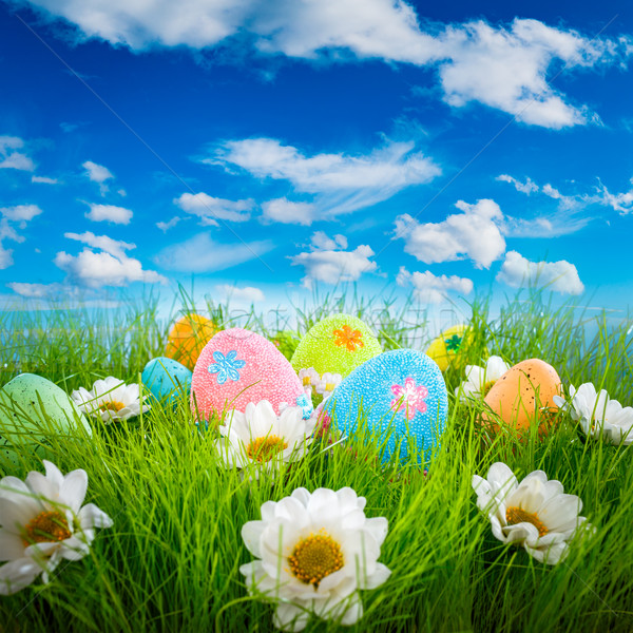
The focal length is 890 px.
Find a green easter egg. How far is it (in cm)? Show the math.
Pixel: (337, 346)
Edge pixels: (292, 357), (375, 337)
Apparent size = √((375 − 292)² + (357 − 337)²) = 85 px
True size ≈ 4.2 cm
Distance = focal length × true size / apparent size = 890 × 4.2 / 85 = 44.0 cm
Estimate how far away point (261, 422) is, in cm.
31.5
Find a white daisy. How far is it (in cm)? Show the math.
Pixel: (314, 556)
Edge pixels: (251, 593), (382, 517)
Apparent size = √((382 − 251)² + (593 − 517)²) = 151 px
True size ≈ 4.3 cm
Distance = focal length × true size / apparent size = 890 × 4.3 / 151 = 25.3 cm
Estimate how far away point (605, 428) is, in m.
0.339
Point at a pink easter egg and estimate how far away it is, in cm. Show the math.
Pixel: (244, 376)
Edge pixels: (193, 370), (300, 381)
Apparent size = √((300 − 193)² + (381 − 370)²) = 108 px
True size ≈ 4.5 cm
Distance = focal length × true size / apparent size = 890 × 4.5 / 108 = 37.1 cm
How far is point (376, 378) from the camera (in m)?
0.354
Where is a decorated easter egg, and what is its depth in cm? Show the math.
Pixel: (394, 403)
Edge pixels: (333, 392), (447, 411)
Apparent size = √((447 − 333)² + (411 − 392)²) = 116 px
True size ≈ 4.6 cm
Distance = focal length × true size / apparent size = 890 × 4.6 / 116 = 35.3 cm
